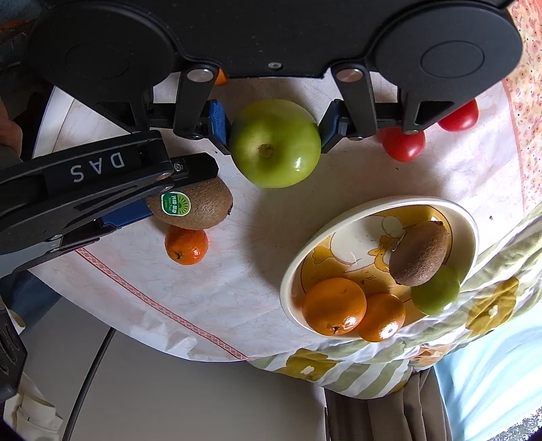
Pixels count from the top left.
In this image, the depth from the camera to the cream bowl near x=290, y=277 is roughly 8 in.
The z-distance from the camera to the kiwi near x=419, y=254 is 7 in.
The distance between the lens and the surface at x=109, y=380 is 19 in.
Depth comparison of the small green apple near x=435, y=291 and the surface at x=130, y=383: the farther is the surface at x=130, y=383.
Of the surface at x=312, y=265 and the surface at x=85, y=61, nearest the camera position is the surface at x=85, y=61.
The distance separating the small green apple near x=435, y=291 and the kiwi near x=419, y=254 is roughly 3 in.
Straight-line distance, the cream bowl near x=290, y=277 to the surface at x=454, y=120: 7 in.
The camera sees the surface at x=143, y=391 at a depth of 21 in.
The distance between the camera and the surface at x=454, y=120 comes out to 5 in.
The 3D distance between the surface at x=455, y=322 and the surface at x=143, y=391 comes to 39 in.
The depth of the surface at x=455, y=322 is 22 in.
